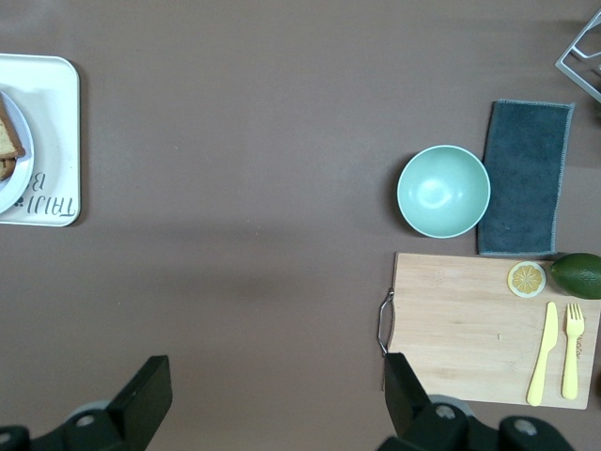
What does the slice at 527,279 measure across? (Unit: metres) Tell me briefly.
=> Best guess: 0.060 m.
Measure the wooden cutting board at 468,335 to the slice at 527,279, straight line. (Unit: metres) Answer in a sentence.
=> I get 0.128 m.
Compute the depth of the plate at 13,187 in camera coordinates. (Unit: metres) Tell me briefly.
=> Estimated at 0.586 m.
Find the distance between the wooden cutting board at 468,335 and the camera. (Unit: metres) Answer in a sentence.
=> I'd say 0.581 m.
